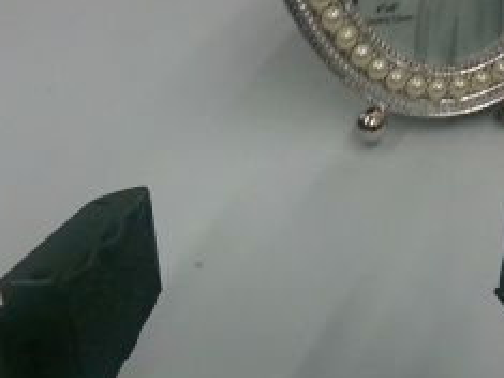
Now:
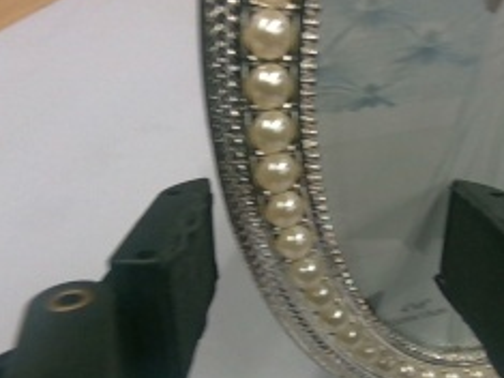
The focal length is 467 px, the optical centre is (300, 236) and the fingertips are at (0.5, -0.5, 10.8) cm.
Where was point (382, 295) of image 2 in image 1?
out of view
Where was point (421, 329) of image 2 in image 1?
[393, 37]
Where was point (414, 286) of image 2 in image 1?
out of view
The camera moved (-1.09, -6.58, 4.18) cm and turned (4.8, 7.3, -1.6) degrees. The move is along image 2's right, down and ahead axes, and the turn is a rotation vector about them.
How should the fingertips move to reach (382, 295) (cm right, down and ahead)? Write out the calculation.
Same point in image 1: out of view, so can't triangulate
Depth by eye ~ 10.2 cm
Right of the camera = (x - centre x) * depth / focal length = (382 - 300) * 10.2 / 467 = 1.8 cm
Down from the camera = (y - centre y) * depth / focal length = (295 - 236) * 10.2 / 467 = 1.3 cm
Offset = (right, down, depth) - fingertips = (1.8, 1.3, 10.2) - (0.5, -0.5, 10.8) = (1.3, 1.8, -0.6) cm
Would closing now pinch that exact spot? maybe
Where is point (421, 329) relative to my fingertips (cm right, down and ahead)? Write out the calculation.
Same point in image 1: (393, 37)
Lens distortion: small
With the camera's turn undone = (393, 37) rotated by (-4.8, -7.3, 1.6) degrees = (335, 86)
Parallax in y = 86 - 329 = -243 px
Pixels from centre = 86 - 236 = -150 px
Depth = (focal length * move down - pixels from centre * move ahead) / parallax = (467 * (-6.58) - (-150) * 4.18) / (-243) = (-3072.86 - (-627)) / (-243) = -2445.86 / (-243) = 10.1 cm
Right of the camera = (x - centre x) * depth / focal length = (421 - 300) * 10.1 / 467 = 2.6 cm
Down from the camera = (y - centre y) * depth / focal length = (329 - 236) * 10.1 / 467 = 2.0 cm
Offset = (right, down, depth) - fingertips = (2.6, 2.0, 10.1) - (0.5, -0.5, 10.8) = (2.1, 2.5, -0.7) cm
Would closing now pinch that exact spot? no
